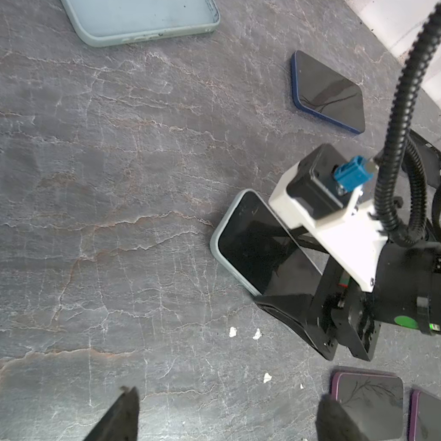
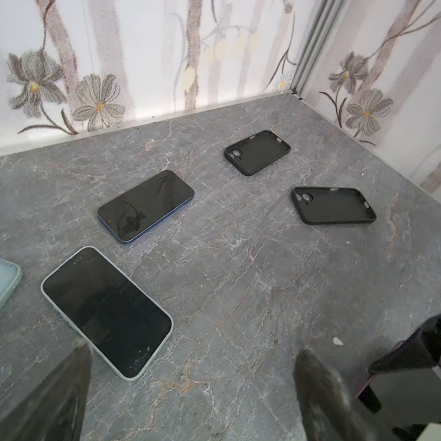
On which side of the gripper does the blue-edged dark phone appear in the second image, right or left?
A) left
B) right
A)

